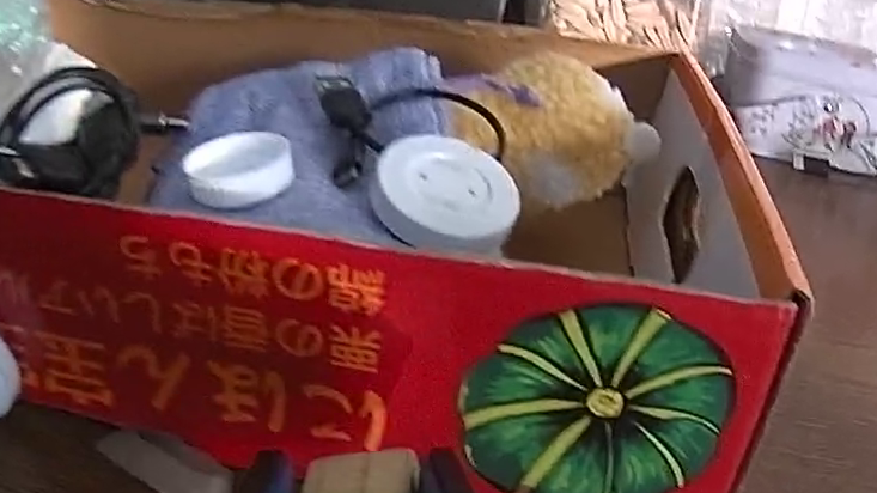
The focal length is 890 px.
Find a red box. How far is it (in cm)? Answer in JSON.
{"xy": [595, 372], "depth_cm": 18.1}
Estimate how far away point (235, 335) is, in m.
0.197
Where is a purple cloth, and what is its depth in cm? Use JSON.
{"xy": [263, 103], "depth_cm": 30.6}
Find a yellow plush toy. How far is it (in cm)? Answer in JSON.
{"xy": [576, 140], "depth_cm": 29.7}
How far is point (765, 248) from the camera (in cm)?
19.3
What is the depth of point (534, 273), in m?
0.174
